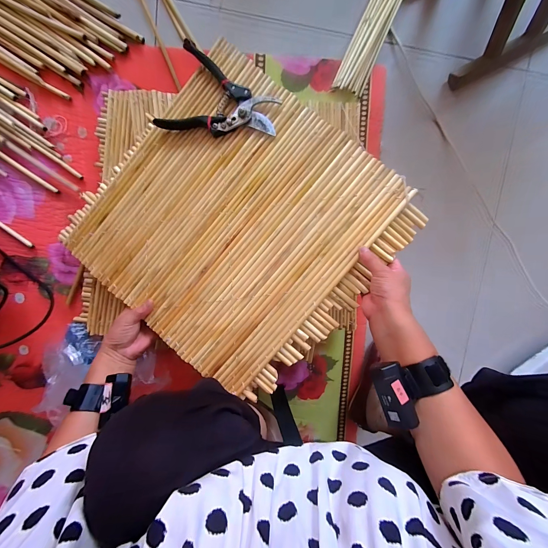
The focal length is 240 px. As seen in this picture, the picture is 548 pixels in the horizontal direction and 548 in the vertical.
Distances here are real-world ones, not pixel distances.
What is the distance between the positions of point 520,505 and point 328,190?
0.391m

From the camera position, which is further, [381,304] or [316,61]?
[316,61]

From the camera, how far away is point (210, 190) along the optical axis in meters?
0.406

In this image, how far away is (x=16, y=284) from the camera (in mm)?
504

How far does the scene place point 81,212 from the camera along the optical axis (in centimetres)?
43.6

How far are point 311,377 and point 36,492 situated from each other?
479mm

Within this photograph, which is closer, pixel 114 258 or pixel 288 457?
pixel 288 457

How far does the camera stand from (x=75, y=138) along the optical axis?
1.547ft

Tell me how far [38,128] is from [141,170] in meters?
0.247

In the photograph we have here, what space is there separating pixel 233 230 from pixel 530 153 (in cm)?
230.1

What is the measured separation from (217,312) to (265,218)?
17.7 cm

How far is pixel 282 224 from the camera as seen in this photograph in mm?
395

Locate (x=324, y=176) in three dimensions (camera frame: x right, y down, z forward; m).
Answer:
(0.081, -0.156, 0.386)

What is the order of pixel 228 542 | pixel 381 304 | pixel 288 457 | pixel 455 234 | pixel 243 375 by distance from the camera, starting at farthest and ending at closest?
pixel 455 234 > pixel 243 375 > pixel 381 304 > pixel 288 457 > pixel 228 542

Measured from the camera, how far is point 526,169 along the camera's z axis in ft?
5.508

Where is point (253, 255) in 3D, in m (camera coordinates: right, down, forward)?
(-0.034, -0.031, 0.399)

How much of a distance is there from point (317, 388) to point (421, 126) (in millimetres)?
647

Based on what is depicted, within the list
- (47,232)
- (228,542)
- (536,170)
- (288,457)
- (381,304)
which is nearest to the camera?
(228,542)

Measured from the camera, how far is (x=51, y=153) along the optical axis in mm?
465

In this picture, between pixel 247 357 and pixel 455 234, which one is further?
pixel 455 234

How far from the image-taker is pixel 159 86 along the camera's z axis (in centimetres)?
46.1

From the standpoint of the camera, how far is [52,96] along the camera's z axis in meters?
0.450

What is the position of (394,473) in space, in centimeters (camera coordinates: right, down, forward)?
(11.7, 19.3, 23.2)
